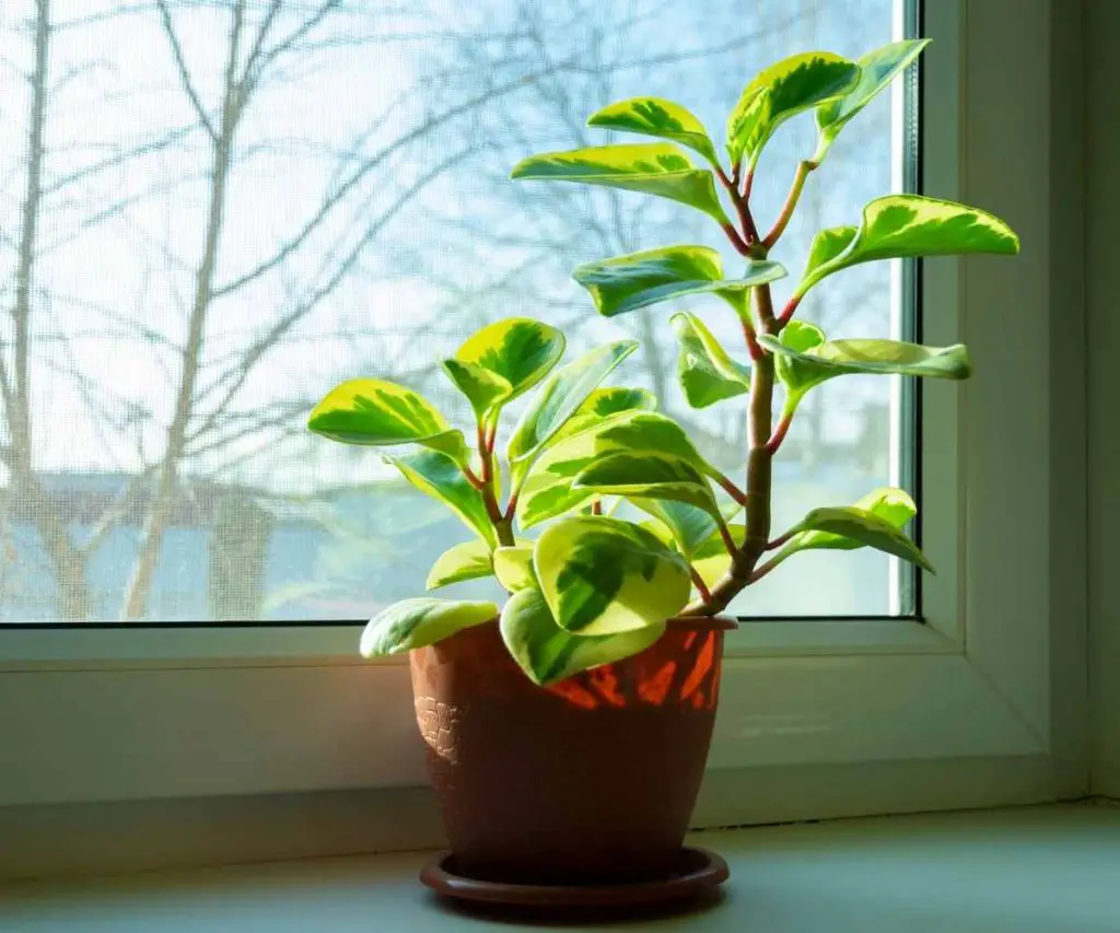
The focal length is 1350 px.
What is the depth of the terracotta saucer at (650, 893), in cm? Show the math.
Opposite edges: (427, 887), (729, 876)
Physical size: about 14.0 cm
Size in the image = sqrt((729 - 427)^2 + (887 - 876)^2) = 302 px
Distance from the camera = focal length * physical size / size in the image = 1350 * 14.0 / 302 = 62.6 cm
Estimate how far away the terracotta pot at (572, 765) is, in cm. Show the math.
Opposite edges: (413, 707), (718, 707)
Physical size: about 14.4 cm
Size in the image = 718 - 413 = 305 px
Distance from the camera = focal length * physical size / size in the image = 1350 * 14.4 / 305 = 63.7 cm
